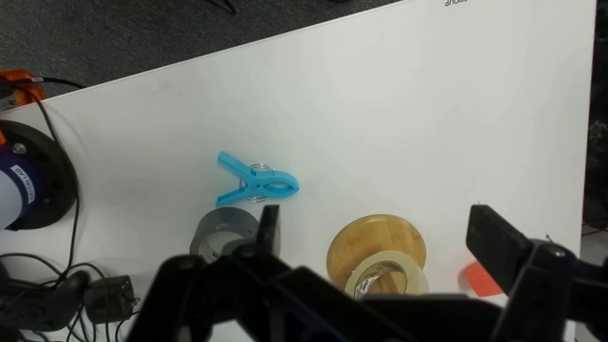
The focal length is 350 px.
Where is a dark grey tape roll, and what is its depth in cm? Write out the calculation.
Location: (229, 224)
Edge pixels: (190, 247), (253, 216)
Size in pixels = √((253 - 190)² + (247 - 216)²) = 70 px
Physical size ≈ 10.0 cm
Depth = focal length × physical size / size in pixels = 350 × 10.0 / 70 = 50.0 cm
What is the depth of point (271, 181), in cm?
50.0
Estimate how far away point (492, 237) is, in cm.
13.7
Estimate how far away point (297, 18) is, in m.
1.163
